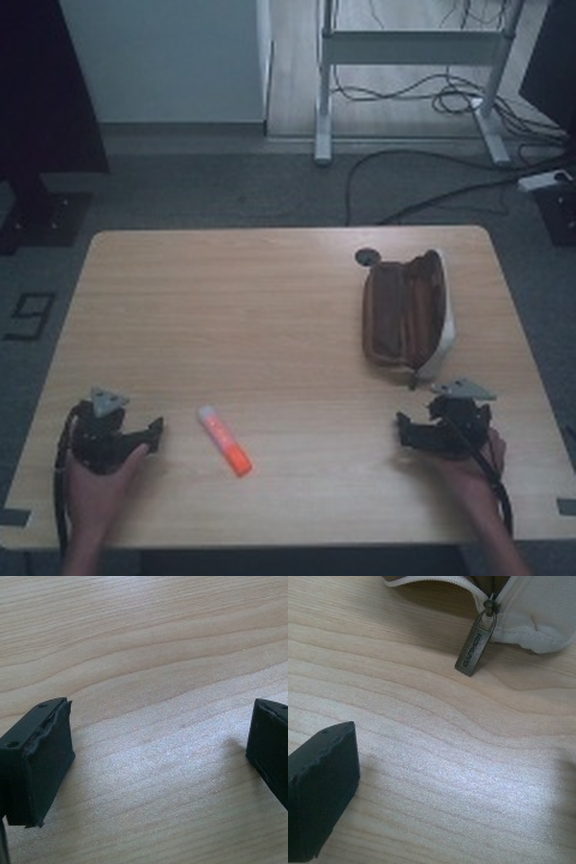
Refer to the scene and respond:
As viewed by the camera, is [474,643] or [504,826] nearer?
[504,826]

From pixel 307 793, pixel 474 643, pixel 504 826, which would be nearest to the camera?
pixel 307 793

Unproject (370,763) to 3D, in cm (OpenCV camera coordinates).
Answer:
(-2.5, 1.8, 10.7)

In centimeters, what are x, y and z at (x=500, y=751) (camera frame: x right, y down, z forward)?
(2.9, 1.3, 10.6)

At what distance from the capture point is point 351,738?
83mm

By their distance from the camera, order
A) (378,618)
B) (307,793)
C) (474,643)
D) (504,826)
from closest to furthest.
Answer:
1. (307,793)
2. (504,826)
3. (474,643)
4. (378,618)

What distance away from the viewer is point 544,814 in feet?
0.309

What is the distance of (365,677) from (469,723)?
0.179 feet

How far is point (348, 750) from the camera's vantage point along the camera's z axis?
0.268ft

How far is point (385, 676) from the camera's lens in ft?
0.415

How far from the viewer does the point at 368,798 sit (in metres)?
0.101

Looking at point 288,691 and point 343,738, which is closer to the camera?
point 343,738

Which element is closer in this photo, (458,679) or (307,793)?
(307,793)

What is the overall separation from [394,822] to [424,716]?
0.044 m

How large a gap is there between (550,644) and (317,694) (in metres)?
0.110

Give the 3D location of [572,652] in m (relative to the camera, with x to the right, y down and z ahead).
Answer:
(0.071, -0.034, 0.126)

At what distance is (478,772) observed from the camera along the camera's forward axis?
0.337ft

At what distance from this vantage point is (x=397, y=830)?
0.095 meters

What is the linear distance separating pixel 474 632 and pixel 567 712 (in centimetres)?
5.4

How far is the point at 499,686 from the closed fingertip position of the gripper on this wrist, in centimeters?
2.8

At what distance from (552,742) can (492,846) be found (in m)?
0.049

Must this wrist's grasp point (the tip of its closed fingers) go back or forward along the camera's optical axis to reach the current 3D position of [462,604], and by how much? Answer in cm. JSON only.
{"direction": "forward", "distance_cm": 3.4}

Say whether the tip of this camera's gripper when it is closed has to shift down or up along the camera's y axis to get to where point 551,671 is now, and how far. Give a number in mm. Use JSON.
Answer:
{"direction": "up", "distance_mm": 30}

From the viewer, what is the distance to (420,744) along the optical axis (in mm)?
110

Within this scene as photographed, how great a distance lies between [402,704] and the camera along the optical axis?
0.119 m

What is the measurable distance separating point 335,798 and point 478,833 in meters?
0.051

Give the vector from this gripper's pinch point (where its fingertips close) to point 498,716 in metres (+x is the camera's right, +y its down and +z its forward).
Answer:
(0.014, -0.008, 0.001)
